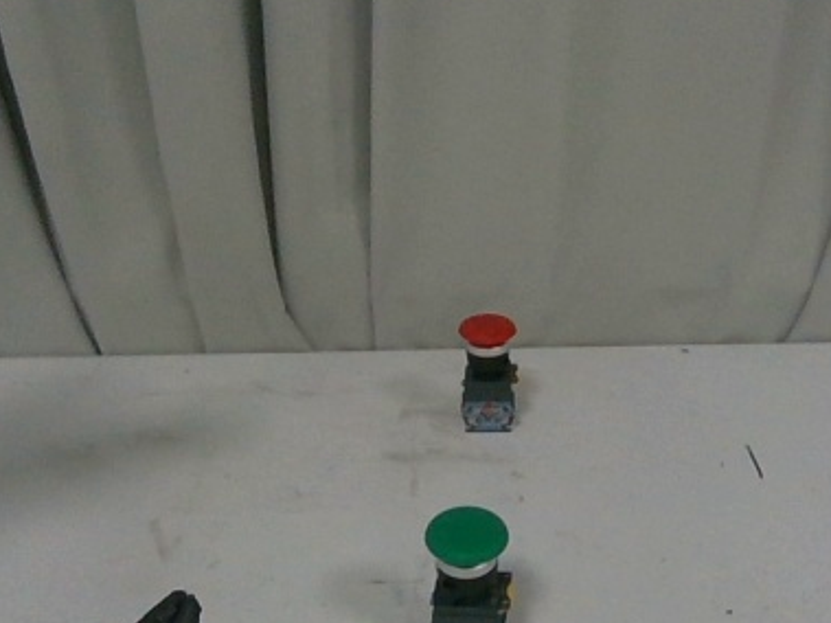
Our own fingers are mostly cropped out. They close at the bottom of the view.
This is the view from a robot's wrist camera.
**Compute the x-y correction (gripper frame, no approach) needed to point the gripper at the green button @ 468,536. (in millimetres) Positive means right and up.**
[-2, -192]

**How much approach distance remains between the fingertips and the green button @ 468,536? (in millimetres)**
248

